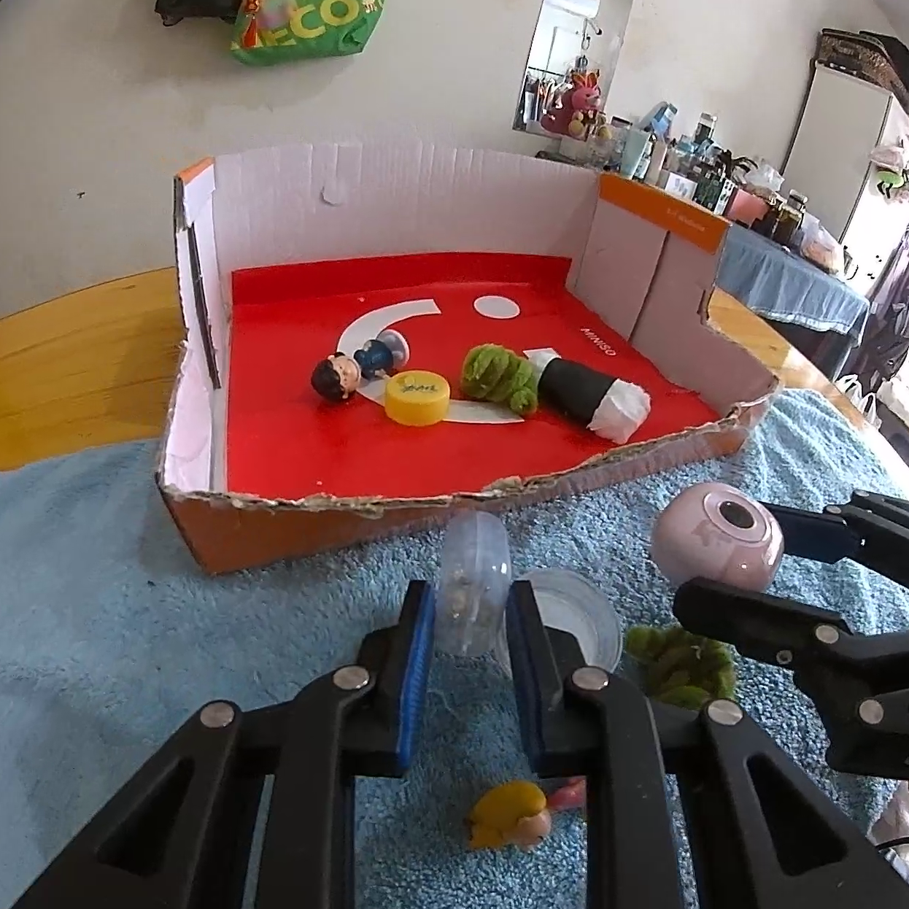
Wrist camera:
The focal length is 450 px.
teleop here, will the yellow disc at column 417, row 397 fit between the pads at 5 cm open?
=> Yes
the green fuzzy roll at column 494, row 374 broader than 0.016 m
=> Yes
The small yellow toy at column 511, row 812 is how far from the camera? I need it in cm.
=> The small yellow toy at column 511, row 812 sits about 9.2 cm away.
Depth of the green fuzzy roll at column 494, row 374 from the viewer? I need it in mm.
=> Around 208 mm.
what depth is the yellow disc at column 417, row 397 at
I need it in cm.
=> The depth is 19.4 cm.
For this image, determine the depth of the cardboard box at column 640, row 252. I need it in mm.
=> I'd estimate 267 mm.
